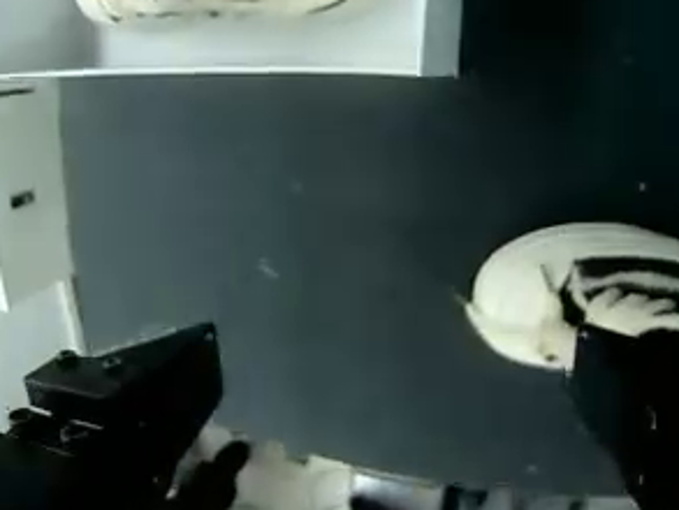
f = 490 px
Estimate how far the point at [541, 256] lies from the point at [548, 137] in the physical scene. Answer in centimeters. about 8.0 centimeters
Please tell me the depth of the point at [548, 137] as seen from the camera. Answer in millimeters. about 299 millimeters
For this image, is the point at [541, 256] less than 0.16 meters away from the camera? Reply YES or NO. NO
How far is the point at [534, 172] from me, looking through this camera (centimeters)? about 31.1 centimeters
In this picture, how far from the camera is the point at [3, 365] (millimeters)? about 1230 millimeters
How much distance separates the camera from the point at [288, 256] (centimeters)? about 39.7 centimeters
